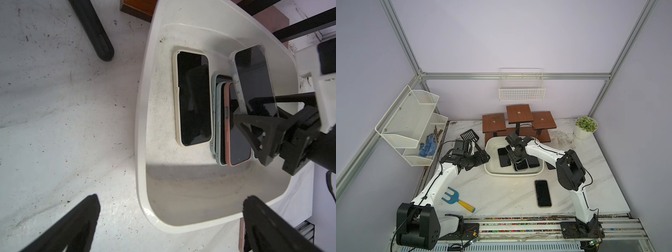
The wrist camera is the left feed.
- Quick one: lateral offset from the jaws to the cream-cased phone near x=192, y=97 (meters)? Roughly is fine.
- right: 0.03 meters
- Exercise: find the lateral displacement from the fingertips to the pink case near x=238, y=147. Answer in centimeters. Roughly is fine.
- right: 13 centimeters
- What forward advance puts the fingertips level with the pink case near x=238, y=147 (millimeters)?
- 183 millimeters
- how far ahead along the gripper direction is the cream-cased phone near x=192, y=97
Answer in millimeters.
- 187 millimeters
